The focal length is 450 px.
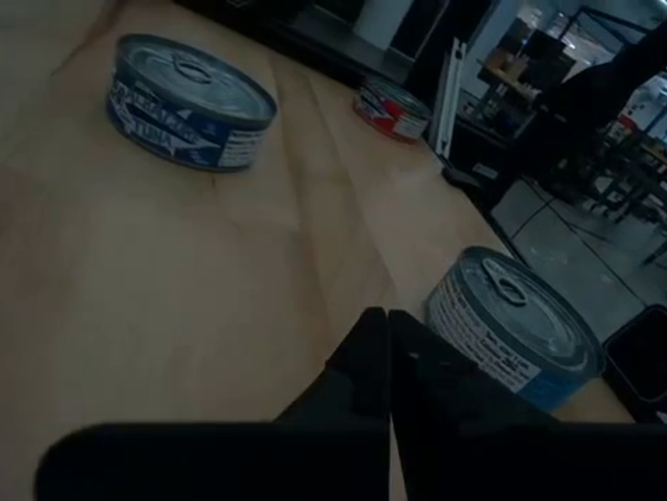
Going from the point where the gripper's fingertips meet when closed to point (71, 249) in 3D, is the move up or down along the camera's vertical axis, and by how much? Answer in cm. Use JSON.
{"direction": "up", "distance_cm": 2.0}

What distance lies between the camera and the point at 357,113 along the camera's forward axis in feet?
1.525

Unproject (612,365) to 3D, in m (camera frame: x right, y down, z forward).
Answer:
(0.170, 0.070, 0.265)

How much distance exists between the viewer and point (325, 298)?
0.201 meters

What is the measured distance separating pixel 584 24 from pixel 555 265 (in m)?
2.978

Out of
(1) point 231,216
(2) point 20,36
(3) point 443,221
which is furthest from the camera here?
(3) point 443,221

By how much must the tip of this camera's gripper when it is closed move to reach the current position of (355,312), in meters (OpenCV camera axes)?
(-0.005, 0.008, 0.094)

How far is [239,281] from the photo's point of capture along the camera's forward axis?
0.601 ft

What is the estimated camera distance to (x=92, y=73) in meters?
0.262

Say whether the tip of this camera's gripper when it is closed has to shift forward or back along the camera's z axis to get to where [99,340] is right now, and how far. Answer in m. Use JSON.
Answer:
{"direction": "forward", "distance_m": 0.025}

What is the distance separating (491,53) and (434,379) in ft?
17.842

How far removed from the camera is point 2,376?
11.4cm

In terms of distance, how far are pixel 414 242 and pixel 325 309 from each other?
0.117 metres

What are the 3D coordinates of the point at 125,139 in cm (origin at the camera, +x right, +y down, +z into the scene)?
(-10.2, -5.4, 22.4)

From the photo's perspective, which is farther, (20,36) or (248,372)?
(20,36)

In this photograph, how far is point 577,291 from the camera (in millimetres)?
2937

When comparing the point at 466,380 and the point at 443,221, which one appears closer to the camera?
the point at 466,380

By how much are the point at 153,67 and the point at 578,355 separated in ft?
0.816

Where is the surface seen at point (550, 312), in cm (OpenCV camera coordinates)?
(11.3, 3.2, 22.8)

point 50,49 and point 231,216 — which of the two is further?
point 50,49

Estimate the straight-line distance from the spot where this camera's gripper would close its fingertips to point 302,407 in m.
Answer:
0.051

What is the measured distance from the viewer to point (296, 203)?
25.7 centimetres

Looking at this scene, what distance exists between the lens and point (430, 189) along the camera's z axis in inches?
15.41

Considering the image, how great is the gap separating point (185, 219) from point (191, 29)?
298 millimetres

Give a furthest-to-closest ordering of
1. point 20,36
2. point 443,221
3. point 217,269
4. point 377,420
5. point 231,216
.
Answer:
point 443,221 > point 20,36 > point 231,216 > point 217,269 > point 377,420

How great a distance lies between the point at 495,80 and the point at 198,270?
5.175m

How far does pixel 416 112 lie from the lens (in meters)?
0.460
